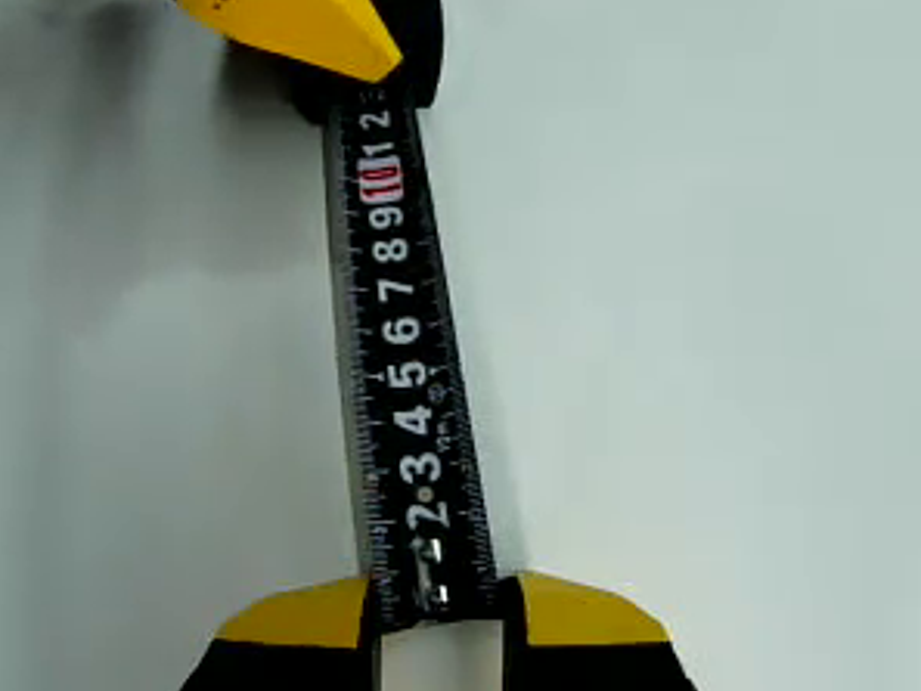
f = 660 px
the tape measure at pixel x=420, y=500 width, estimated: 0.02 m
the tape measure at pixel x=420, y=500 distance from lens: 0.11 m
